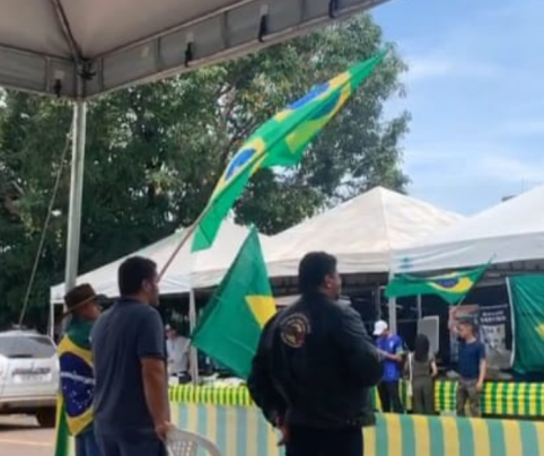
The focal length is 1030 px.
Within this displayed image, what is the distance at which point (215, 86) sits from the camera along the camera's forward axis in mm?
24760

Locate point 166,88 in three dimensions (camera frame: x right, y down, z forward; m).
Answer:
(-2.43, -3.21, 23.89)

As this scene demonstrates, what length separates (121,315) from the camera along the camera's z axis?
5.36 m

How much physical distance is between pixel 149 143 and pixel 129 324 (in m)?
19.2

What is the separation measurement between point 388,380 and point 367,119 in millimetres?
14607

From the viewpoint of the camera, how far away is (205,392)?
14.4 metres

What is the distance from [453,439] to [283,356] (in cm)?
171

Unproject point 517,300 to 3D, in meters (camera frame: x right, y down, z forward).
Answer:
(4.44, 1.32, 18.52)

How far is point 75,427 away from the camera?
267 inches

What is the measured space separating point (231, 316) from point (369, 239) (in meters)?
10.1

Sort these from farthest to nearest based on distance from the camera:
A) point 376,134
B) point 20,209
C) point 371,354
point 376,134
point 20,209
point 371,354

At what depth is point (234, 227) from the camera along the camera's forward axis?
71.5 feet

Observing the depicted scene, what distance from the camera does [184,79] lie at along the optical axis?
2417 centimetres

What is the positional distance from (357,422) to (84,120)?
4.06m

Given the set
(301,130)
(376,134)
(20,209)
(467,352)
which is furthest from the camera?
(376,134)

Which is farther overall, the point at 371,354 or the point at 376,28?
the point at 376,28

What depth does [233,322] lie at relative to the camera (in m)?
6.45

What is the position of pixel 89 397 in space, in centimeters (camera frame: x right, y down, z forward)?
(-118, 110, 670)

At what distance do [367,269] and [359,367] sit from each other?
11105mm

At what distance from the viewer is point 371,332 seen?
21.3 m

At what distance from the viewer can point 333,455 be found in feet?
16.7

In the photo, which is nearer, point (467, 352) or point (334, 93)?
point (334, 93)

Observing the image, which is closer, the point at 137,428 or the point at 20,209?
the point at 137,428
